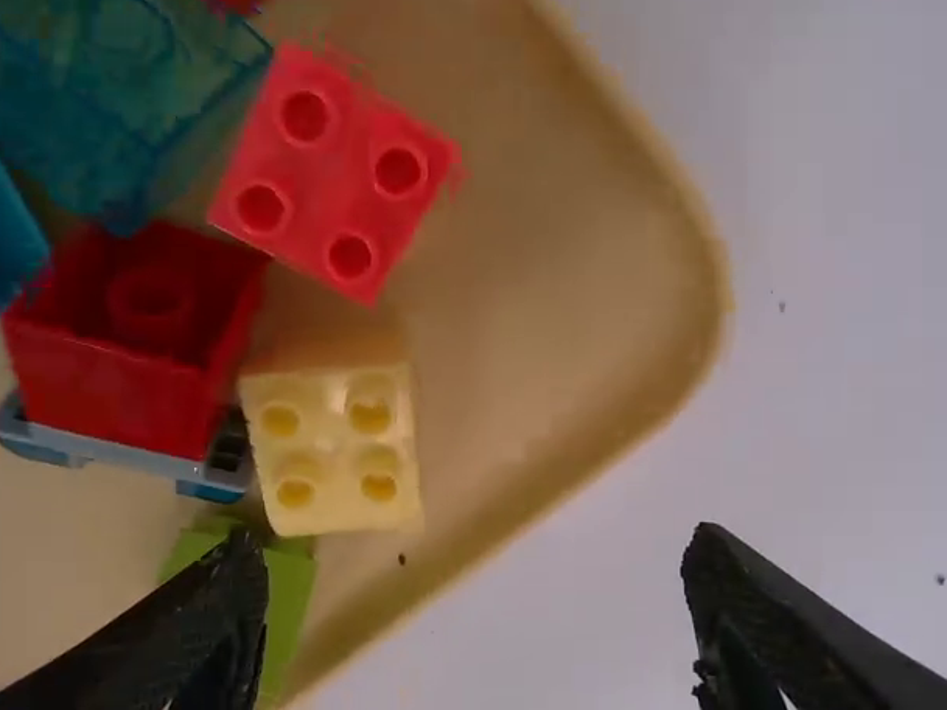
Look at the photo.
> To center the gripper's aim on the red block @ (129, 336), which vertical direction in the camera picture?
Up.
> Looking at the image, how far left or right of the fingertips is the green block @ (288, 558)?
Left 4.1 centimeters.
> Is the red block @ (129, 336) positioned to the left or right of the gripper in this frame?
Left.
> camera to the green block @ (288, 558) distance pls
~14.1 centimeters.
